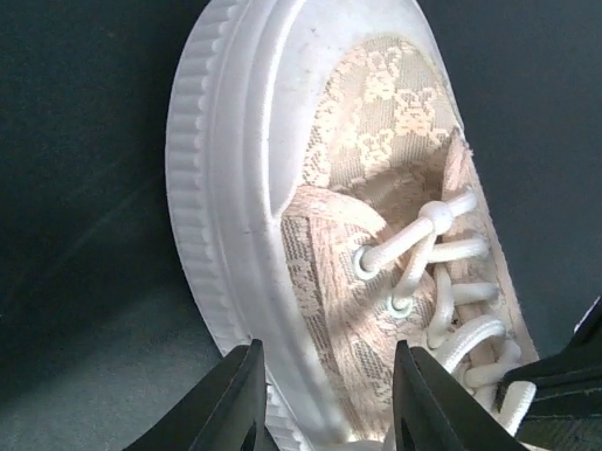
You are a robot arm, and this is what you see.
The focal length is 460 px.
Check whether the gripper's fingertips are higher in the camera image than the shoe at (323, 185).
No.

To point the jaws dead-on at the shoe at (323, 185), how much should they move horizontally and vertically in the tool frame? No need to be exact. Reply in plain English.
Needs 0.00m left and 0.03m up to point at the shoe at (323, 185).

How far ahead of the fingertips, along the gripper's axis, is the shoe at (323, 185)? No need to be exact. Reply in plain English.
About 0.04m.

